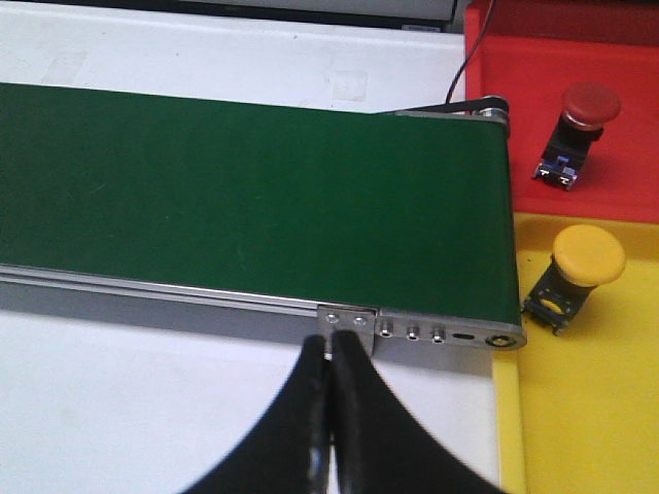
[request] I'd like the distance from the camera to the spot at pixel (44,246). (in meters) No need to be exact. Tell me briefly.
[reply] Maybe 0.31 m.
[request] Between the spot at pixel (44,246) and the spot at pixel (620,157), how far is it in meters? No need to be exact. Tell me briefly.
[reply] Approximately 0.43 m.
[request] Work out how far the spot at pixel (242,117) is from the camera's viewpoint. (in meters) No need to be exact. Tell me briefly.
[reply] Roughly 0.36 m.
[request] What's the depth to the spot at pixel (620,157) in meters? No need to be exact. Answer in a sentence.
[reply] The spot at pixel (620,157) sits about 0.42 m away.
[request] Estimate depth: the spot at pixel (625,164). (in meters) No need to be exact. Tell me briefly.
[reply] 0.42 m.
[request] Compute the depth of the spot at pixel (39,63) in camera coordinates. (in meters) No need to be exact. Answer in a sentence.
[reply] I'd say 0.51 m.
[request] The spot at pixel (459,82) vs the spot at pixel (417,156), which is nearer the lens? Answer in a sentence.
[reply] The closer one is the spot at pixel (417,156).
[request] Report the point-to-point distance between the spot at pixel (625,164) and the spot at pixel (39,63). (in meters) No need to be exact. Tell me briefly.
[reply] roughly 0.55 m
